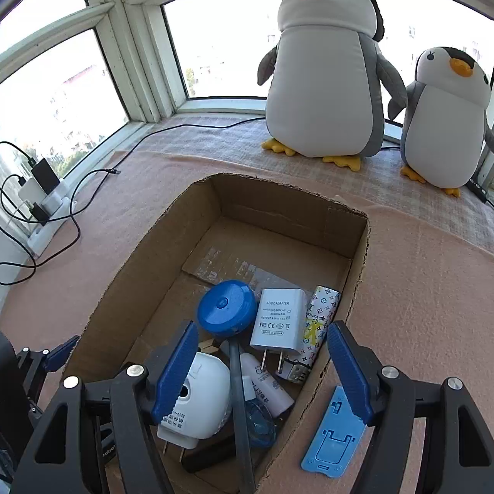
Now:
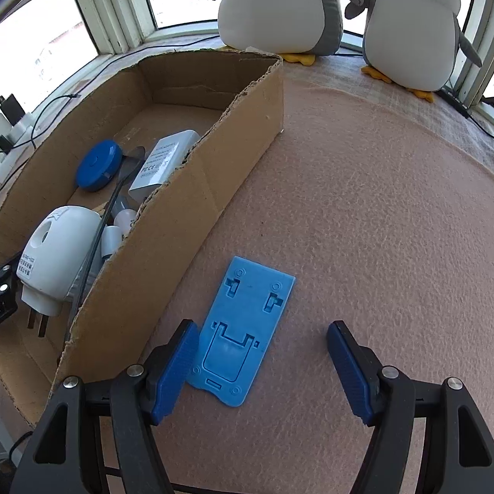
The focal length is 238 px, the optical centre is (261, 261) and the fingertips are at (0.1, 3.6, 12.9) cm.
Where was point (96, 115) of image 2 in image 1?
[173, 233]
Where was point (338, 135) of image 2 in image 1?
[396, 266]
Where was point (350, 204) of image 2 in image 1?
[407, 332]
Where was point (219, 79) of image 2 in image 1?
[300, 215]
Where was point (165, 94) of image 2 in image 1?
[237, 211]
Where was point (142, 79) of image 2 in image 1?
[213, 192]
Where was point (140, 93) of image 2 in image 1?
[212, 208]
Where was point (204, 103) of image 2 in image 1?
[278, 229]
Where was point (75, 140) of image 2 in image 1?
[155, 261]
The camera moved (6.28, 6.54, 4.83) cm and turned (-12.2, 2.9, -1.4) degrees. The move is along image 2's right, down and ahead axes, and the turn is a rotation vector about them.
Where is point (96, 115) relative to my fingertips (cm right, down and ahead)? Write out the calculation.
Match in image 1: (173, 233)
Lens distortion: too large to triangulate
Depth ~ 15.2 cm
Right of the camera ~ -15.6 cm
Down from the camera ~ -13.8 cm
Offset = (right, down, depth) - fingertips = (-15.6, -13.8, 15.2) - (0.1, 3.6, 12.9) = (-15.7, -17.4, 2.3) cm
Between the fingers? no
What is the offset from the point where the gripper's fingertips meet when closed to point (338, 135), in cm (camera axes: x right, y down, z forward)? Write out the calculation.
Match in image 1: (396, 266)
Lens distortion: too large to triangulate
Depth ~ 16.9 cm
Right of the camera ~ 6.4 cm
Down from the camera ~ -10.3 cm
Offset = (right, down, depth) - fingertips = (6.4, -10.3, 16.9) - (0.1, 3.6, 12.9) = (6.3, -13.9, 4.0) cm
Between the fingers? no
